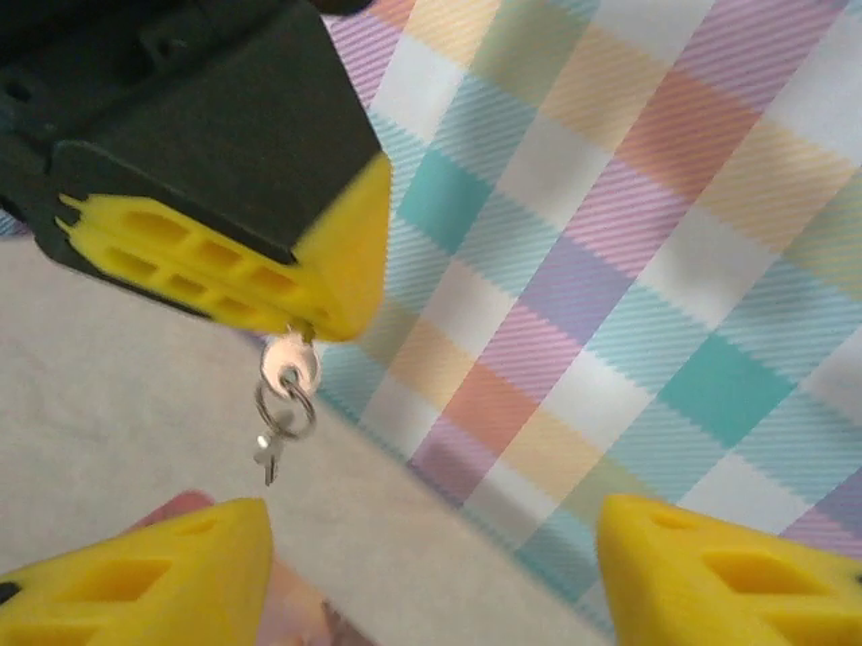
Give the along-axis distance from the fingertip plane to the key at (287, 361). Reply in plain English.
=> Ignoring sideways offset, the key at (287, 361) is ahead of the fingertips along the tool axis by 0.039 m.
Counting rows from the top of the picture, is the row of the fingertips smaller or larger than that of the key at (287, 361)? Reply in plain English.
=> The row number is larger for the fingertips.
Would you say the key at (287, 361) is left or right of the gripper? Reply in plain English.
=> To center on the key at (287, 361), the arm must translate left.
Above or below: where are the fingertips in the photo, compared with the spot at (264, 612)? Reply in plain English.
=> The fingertips appear above the spot at (264, 612) in the photo.
